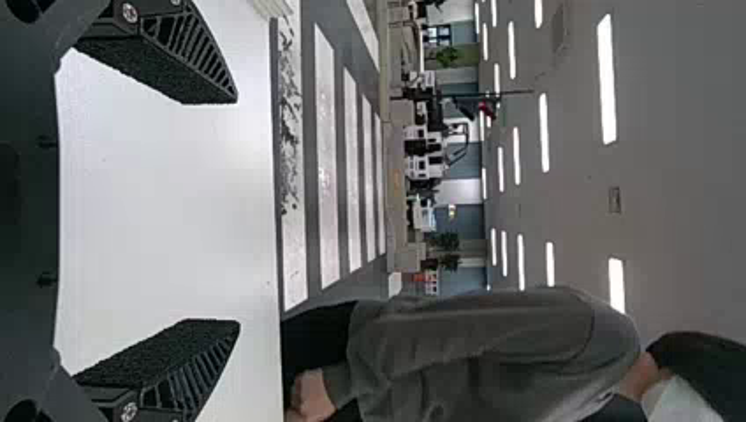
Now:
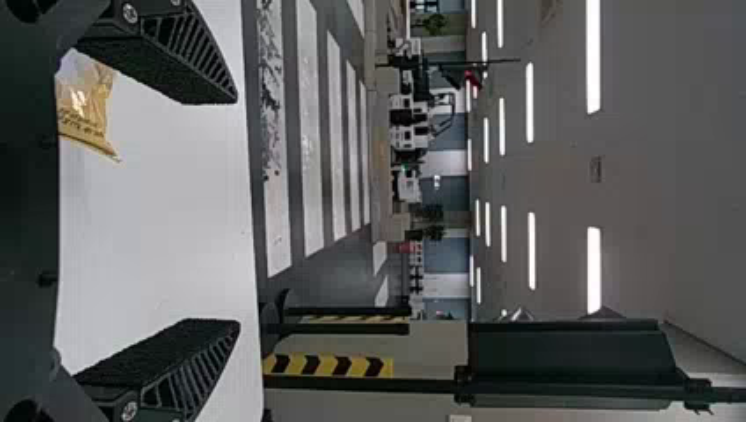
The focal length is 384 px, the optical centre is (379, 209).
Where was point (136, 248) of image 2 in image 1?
[172, 309]
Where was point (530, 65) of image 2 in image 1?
[543, 96]
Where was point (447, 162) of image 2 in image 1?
[462, 191]
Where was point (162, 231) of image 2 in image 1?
[196, 289]
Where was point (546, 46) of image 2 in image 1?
[559, 76]
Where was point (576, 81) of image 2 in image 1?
[590, 112]
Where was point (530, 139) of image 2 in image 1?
[546, 168]
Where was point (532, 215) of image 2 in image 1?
[550, 244]
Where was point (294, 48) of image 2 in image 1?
[313, 85]
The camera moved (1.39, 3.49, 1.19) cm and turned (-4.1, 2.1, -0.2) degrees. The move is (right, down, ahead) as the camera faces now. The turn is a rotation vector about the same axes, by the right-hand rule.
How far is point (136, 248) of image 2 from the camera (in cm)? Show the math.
In image 1: (172, 309)
Lens distortion: small
Corrected for the turn = (172, 309) rotated by (4.1, -2.1, 0.2) degrees = (157, 281)
Parallax in y = 281 - 248 = 33 px
Pixels from centre = 281 - 209 = 72 px
Depth = (focal length * move down - pixels from centre * move ahead) / parallax = (384 * 3.49 - 72 * 1.19) / 33 = (1340.16 - 85.68) / 33 = 1254.48 / 33 = 38.0 cm
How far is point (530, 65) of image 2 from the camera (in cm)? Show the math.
In image 1: (543, 96)
Lens distortion: small
Corrected for the turn = (543, 96) rotated by (4.1, -2.1, 0.2) degrees = (531, 68)
Parallax in y = 68 - 65 = 3 px, too small to triangulate
Depth ≈ 609.2 cm
